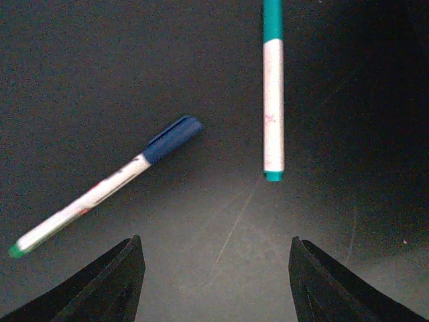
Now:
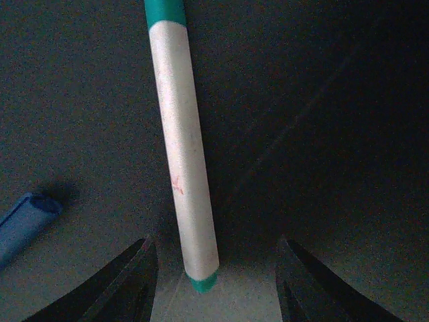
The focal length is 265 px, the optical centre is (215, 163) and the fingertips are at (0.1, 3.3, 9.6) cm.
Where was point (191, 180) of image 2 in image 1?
[281, 116]
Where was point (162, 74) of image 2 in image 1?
[273, 62]
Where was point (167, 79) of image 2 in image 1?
[276, 65]
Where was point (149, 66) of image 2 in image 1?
[254, 56]
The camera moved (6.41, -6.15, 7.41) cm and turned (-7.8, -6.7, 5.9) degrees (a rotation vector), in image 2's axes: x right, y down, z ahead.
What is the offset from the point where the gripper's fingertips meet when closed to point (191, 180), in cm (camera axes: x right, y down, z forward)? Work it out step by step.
Same point in image 1: (281, 116)
Lens distortion: small
Without the rotation = (281, 116) rotated by (7.8, 6.7, -5.9) degrees = (311, 66)
Parallax in x = 311 − 191 = 120 px
Pixels from centre = 311 − 215 = 96 px
Depth = (focal length × move right − pixels from centre × move ahead) ÷ parallax = (265 × 6.41 − 96 × 7.41) ÷ 120 = (1698.65 − 711.36) ÷ 120 = 987.29 ÷ 120 = 8.2 cm
Right of the camera = (x − centre x) × depth ÷ focal length = (191 − 215) × 8.2 ÷ 265 = -0.7 cm
Down from the camera = (y − centre y) × depth ÷ focal length = (180 − 163) × 8.2 ÷ 265 = 0.5 cm
From the fingertips = (right, down, depth) − fingertips = (-0.7, 0.5, 8.2) − (0.1, 3.3, 9.6) = (-0.8, -2.8, -1.4) cm
Between the fingers? no
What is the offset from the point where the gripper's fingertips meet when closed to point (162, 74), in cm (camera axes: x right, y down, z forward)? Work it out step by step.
Same point in image 1: (273, 62)
Lens distortion: small
Without the rotation = (273, 62) rotated by (7.8, 6.7, -5.9) degrees = (298, 6)
Parallax in x = 298 − 162 = 136 px
Pixels from centre = 298 − 215 = 83 px
Depth = (focal length × move right − pixels from centre × move ahead) ÷ parallax = (265 × 6.41 − 83 × 7.41) ÷ 136 = (1698.65 − 615.03) ÷ 136 = 1083.62 ÷ 136 = 8.0 cm
Right of the camera = (x − centre x) × depth ÷ focal length = (162 − 215) × 8.0 ÷ 265 = -1.6 cm
Down from the camera = (y − centre y) × depth ÷ focal length = (74 − 163) × 8.0 ÷ 265 = -2.7 cm
From the fingertips = (right, down, depth) − fingertips = (-1.6, -2.7, 8.0) − (0.1, 3.3, 9.6) = (-1.7, -6.0, -1.6) cm
Between the fingers? no
